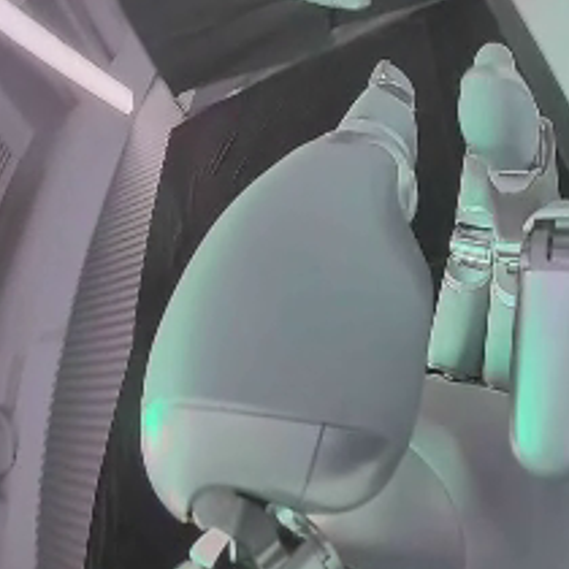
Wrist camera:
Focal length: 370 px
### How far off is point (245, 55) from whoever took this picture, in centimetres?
128.9 cm

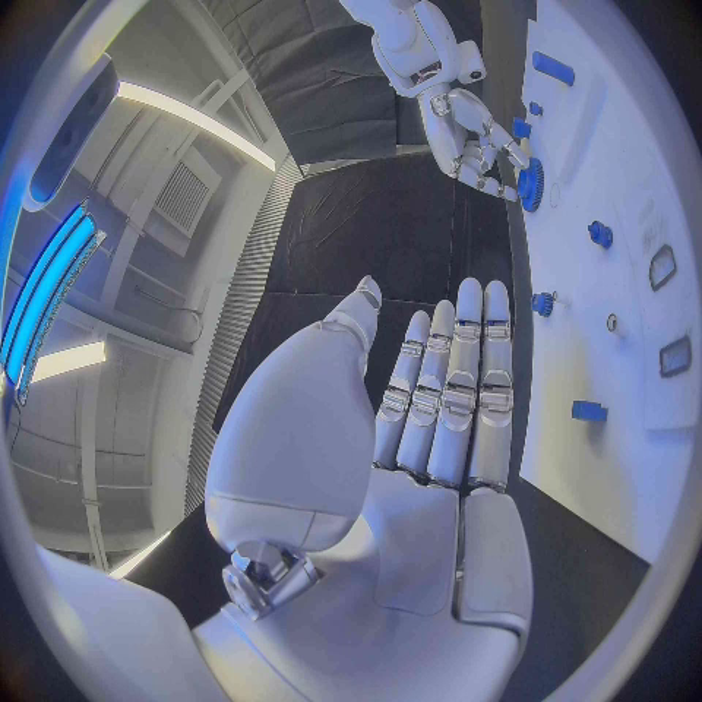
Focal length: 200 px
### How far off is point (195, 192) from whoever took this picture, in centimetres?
123.4 cm

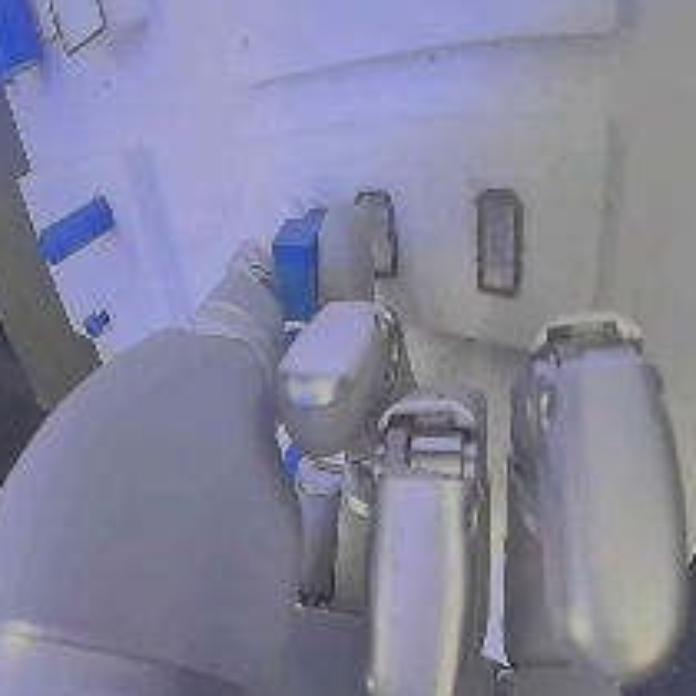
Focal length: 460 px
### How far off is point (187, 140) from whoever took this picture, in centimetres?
16.3 cm

